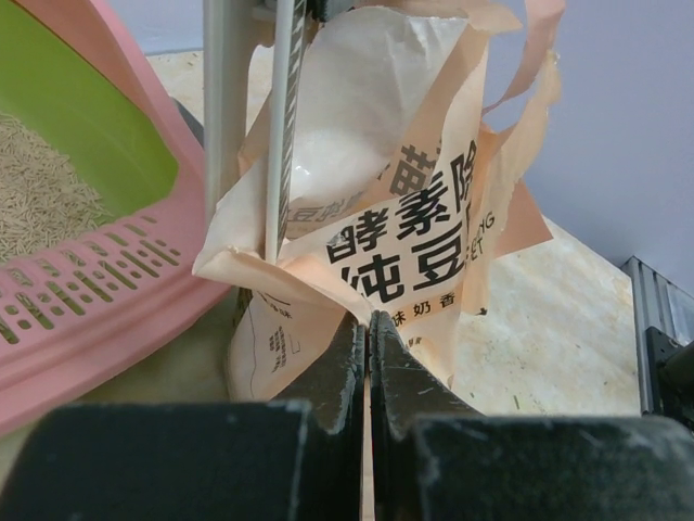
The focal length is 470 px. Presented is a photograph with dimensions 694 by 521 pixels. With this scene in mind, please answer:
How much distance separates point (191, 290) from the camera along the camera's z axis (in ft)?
0.824

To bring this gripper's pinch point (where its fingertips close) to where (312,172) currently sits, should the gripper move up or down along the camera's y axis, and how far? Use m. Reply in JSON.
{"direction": "up", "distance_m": 0.044}

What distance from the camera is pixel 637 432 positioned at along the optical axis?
0.104ft

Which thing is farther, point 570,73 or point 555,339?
point 570,73

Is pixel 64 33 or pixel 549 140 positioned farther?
pixel 549 140

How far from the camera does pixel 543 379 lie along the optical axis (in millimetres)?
465

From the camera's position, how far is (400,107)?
0.133m

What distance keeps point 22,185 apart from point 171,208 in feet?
0.500

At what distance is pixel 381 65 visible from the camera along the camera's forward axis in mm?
124

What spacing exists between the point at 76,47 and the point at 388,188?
0.327m

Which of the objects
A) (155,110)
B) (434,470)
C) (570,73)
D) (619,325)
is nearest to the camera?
(434,470)

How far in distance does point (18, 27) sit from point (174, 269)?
0.287m

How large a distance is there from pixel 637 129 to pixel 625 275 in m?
0.233

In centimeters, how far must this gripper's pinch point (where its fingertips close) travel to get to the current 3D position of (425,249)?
4.1

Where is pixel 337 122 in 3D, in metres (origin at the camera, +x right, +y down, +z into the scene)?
(-0.002, -0.039, 0.131)

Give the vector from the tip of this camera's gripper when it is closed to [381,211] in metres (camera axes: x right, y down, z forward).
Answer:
(0.005, -0.036, 0.011)

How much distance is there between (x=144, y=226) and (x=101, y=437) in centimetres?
25.3

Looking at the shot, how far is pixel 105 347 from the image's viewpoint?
21.2 cm

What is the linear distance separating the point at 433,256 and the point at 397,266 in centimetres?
1.5

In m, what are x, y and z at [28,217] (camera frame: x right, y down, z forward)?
(-0.222, -0.030, 0.335)

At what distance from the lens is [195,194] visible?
0.941ft

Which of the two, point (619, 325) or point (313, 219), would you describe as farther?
point (619, 325)

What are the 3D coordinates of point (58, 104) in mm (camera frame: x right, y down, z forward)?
(-237, -128, 392)

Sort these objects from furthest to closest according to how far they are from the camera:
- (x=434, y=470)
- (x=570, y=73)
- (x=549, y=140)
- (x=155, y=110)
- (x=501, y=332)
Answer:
(x=549, y=140)
(x=570, y=73)
(x=501, y=332)
(x=155, y=110)
(x=434, y=470)

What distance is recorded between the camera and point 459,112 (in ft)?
0.500

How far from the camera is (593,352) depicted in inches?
21.25

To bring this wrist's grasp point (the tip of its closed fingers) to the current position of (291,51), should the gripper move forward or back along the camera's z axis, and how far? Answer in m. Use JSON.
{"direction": "back", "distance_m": 0.042}
